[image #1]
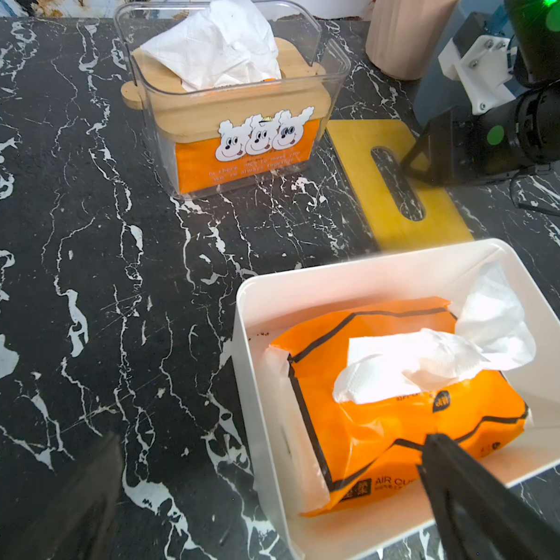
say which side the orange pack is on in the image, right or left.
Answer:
Right.
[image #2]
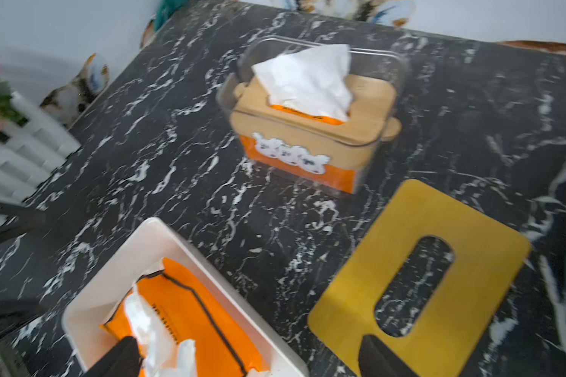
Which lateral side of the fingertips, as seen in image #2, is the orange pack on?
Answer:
Left.
